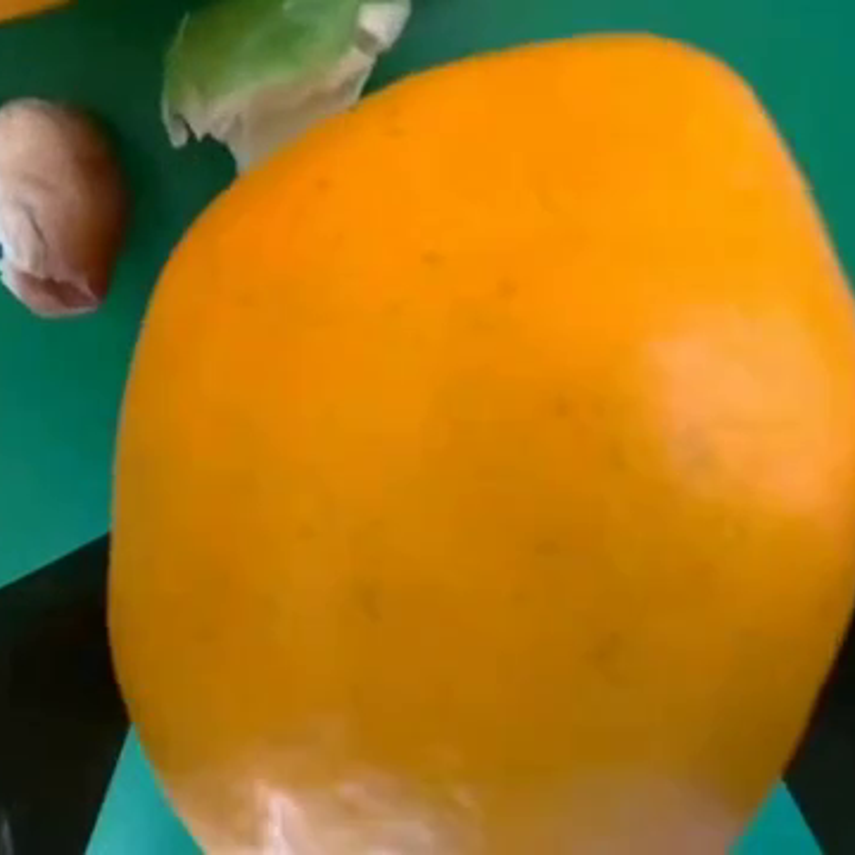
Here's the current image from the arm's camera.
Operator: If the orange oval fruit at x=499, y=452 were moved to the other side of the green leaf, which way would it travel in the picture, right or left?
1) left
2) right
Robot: 1)
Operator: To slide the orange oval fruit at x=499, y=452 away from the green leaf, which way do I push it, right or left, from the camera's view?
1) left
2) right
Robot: 2)
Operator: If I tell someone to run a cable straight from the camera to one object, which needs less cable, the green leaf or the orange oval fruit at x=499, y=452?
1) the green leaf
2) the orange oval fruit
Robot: 2)
